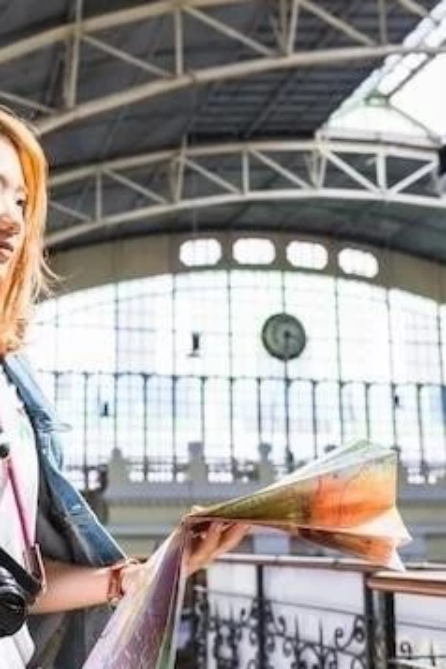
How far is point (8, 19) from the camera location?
33.6 ft

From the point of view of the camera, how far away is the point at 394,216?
23.7 meters

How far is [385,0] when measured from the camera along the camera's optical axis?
12.5 meters

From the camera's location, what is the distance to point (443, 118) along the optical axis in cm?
1691

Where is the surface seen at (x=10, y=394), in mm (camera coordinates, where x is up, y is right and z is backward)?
(-72, -255, -1235)

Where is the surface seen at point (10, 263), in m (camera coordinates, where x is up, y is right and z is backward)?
(0.08, -0.24, -1.18)

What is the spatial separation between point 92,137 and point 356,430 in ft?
36.7

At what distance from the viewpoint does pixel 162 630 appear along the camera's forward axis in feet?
3.58

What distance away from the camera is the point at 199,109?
1609cm

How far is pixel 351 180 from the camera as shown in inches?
824

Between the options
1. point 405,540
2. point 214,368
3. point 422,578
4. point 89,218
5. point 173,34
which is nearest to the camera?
point 405,540

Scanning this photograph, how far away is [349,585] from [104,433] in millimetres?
19457

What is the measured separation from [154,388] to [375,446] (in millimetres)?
22360

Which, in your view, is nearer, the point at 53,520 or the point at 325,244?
the point at 53,520

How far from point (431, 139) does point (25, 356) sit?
1657cm

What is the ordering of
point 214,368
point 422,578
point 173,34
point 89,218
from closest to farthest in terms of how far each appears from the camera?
1. point 422,578
2. point 173,34
3. point 89,218
4. point 214,368

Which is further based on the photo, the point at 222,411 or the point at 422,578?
the point at 222,411

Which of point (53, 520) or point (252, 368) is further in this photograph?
point (252, 368)

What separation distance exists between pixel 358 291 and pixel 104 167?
1054cm

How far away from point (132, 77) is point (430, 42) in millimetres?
4020

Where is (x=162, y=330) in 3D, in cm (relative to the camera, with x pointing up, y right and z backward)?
(9, -139, -2366)

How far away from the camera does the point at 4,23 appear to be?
33.7 ft

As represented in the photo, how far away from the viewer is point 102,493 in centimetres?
1794
